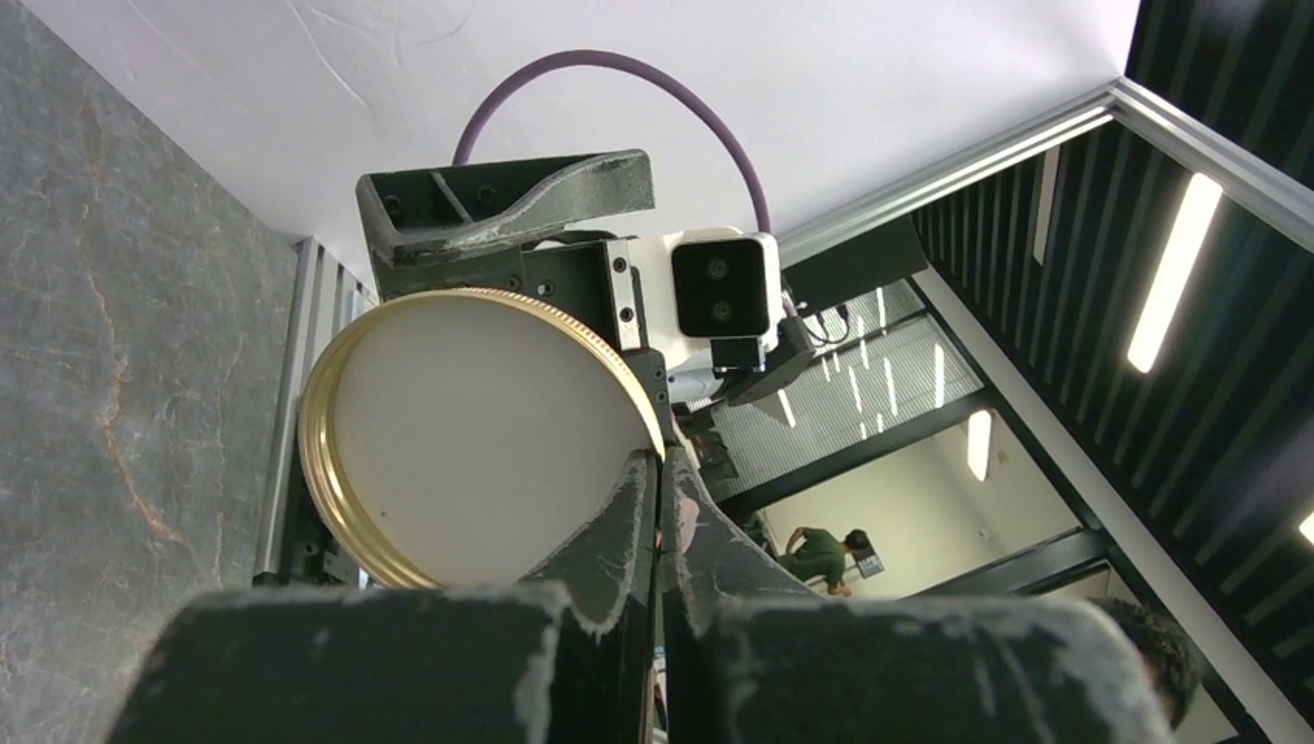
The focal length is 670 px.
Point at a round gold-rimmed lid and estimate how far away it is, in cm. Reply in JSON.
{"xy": [368, 530], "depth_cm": 16.1}
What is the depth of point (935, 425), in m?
3.928
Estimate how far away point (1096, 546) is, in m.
3.392
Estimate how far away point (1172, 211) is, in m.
2.427
